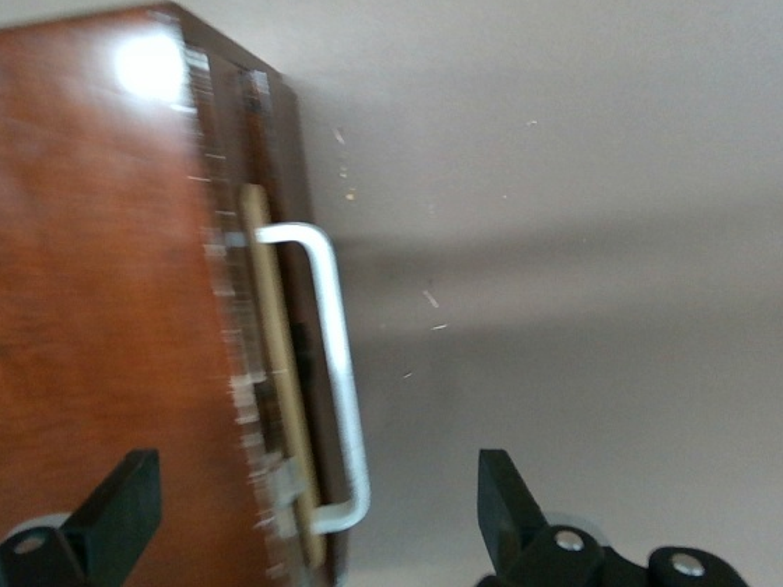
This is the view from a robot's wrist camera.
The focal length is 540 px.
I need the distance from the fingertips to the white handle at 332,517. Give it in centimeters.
approx. 13.2 cm
